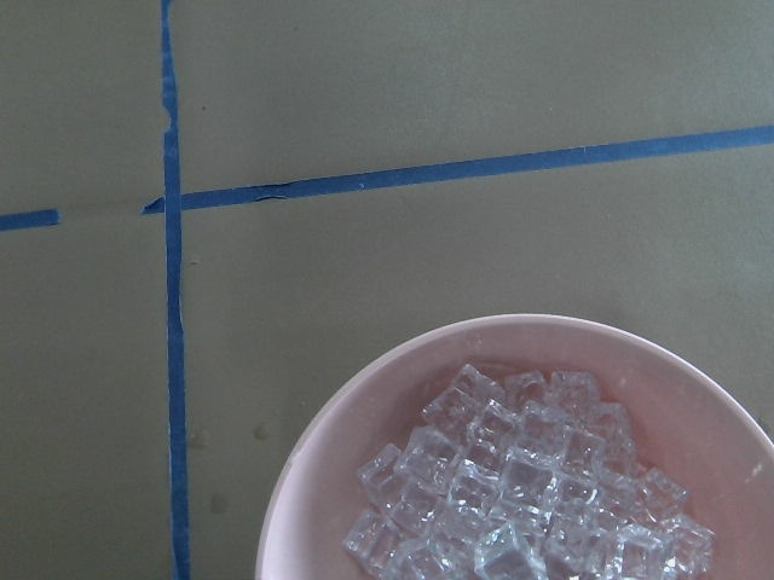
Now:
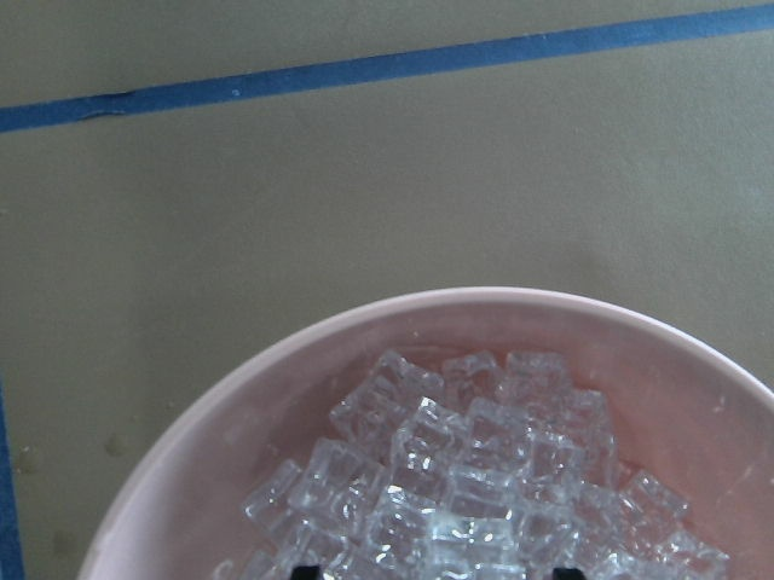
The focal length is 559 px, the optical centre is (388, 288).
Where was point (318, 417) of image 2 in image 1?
[414, 413]
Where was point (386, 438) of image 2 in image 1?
[461, 429]
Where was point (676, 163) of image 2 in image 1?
[686, 242]
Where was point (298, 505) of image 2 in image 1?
[400, 472]
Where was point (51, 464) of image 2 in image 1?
[215, 443]
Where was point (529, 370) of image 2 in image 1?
[568, 384]
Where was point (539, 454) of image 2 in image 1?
[574, 442]
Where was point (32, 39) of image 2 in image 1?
[226, 146]
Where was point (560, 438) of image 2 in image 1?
[590, 434]
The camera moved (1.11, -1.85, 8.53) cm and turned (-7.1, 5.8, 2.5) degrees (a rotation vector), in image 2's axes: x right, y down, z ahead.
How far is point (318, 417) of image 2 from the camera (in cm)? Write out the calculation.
Same point in image 1: (414, 413)
Lens distortion: small
With the camera's turn undone = (414, 413) rotated by (7.1, -5.8, -2.5) degrees = (361, 342)
Parallax in y = 342 − 417 = -75 px
Pixels from centre = 342 − 288 = 54 px
Depth = (focal length × move down − pixels from centre × move ahead) ÷ parallax = (559 × (-1.85) − 54 × 8.53) ÷ (-75) = (-1034.15 − 460.62) ÷ (-75) = -1494.77 ÷ (-75) = 19.9 cm
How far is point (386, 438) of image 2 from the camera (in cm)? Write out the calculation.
Same point in image 1: (461, 429)
Lens distortion: small
With the camera's turn undone = (461, 429) rotated by (7.1, -5.8, -2.5) degrees = (407, 354)
Parallax in y = 354 − 438 = -84 px
Pixels from centre = 354 − 288 = 66 px
Depth = (focal length × move down − pixels from centre × move ahead) ÷ parallax = (559 × (-1.85) − 66 × 8.53) ÷ (-84) = (-1034.15 − 562.98) ÷ (-84) = -1597.13 ÷ (-84) = 19.0 cm
